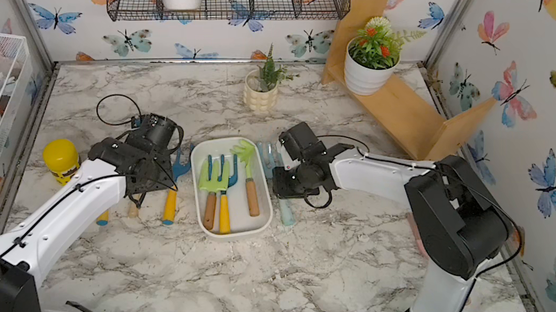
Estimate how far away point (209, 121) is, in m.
1.105
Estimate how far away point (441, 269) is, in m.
0.523
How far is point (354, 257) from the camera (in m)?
0.866
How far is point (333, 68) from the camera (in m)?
1.123
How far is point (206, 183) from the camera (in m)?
0.966
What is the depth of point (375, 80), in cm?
101.2
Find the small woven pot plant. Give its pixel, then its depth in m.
(260, 85), 1.044 m
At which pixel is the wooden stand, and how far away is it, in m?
(404, 112), 1.033 m
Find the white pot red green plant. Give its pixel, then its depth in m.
(370, 62), 0.967 m
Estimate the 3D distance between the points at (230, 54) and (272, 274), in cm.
67.0
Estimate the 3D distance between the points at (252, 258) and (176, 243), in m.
0.170
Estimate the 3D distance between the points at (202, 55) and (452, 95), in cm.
75.0
